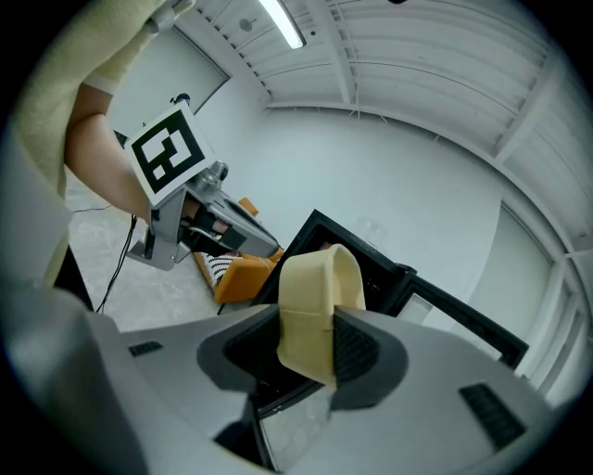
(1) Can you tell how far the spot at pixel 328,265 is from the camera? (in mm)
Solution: 104 millimetres
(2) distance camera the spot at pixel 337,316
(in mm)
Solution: 86 millimetres
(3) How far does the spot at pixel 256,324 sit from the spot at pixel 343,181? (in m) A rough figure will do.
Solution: 1.54 metres
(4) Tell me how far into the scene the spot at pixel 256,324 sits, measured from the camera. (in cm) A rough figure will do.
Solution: 8 centimetres
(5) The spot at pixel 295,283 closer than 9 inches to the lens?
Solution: Yes
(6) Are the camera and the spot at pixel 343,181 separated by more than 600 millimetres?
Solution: Yes
